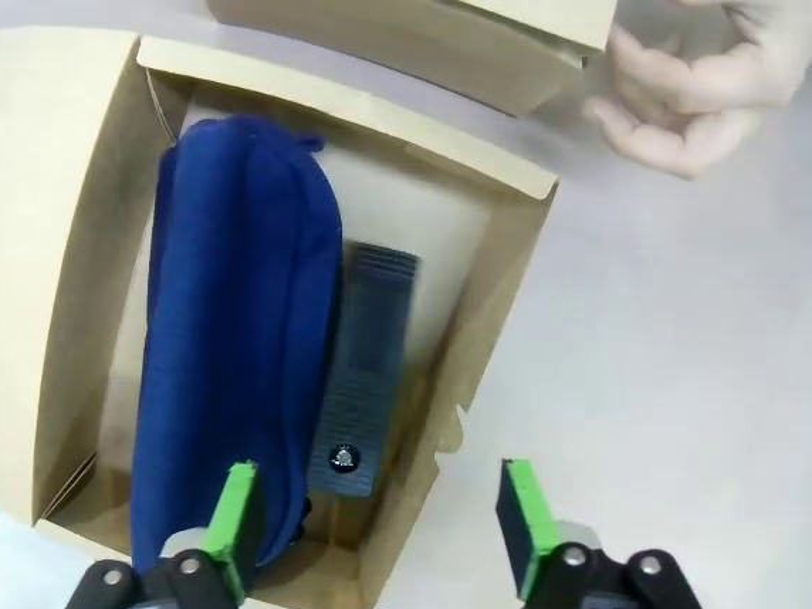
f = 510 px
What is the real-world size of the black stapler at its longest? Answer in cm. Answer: around 12.9 centimeters
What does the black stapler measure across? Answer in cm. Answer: around 3.5 centimeters
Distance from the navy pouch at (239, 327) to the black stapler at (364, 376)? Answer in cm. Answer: around 6.7 centimeters
